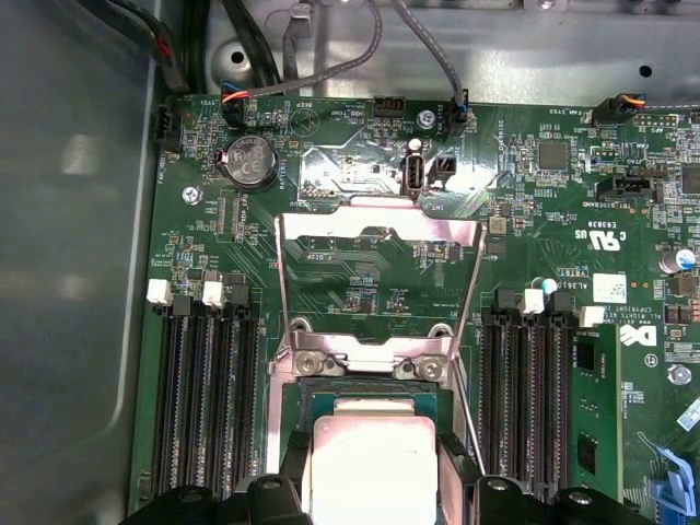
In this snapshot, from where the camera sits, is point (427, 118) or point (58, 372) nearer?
point (58, 372)

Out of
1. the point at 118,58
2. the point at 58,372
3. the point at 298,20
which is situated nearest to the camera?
the point at 58,372

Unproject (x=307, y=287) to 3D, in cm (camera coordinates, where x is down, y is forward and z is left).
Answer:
(0.8, 17.2, 1.7)

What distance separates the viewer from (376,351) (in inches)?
6.35

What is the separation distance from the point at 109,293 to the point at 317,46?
0.139 metres

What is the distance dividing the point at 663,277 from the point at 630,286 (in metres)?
0.014

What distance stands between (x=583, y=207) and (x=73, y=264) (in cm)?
18.6

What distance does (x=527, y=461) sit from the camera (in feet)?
0.528

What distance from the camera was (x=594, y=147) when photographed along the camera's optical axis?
17.6cm

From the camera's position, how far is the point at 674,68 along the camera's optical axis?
19.2cm

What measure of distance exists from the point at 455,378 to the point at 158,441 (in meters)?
0.117

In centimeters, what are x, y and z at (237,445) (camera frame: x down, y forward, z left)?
(6.8, 16.5, 4.3)

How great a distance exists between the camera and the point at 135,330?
0.168 metres

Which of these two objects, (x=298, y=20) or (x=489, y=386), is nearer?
(x=489, y=386)

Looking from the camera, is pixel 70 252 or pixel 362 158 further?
pixel 362 158

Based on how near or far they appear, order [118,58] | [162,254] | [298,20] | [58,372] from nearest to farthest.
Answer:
[58,372] → [118,58] → [162,254] → [298,20]

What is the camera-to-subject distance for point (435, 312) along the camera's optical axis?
6.70 inches

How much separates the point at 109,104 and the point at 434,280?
134 mm

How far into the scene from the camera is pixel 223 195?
0.579 feet

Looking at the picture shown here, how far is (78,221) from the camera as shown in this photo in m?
0.135

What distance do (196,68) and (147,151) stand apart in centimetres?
5.1

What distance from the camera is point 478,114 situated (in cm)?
17.8

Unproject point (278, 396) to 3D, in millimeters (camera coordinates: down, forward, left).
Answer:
(50, 166, 28)
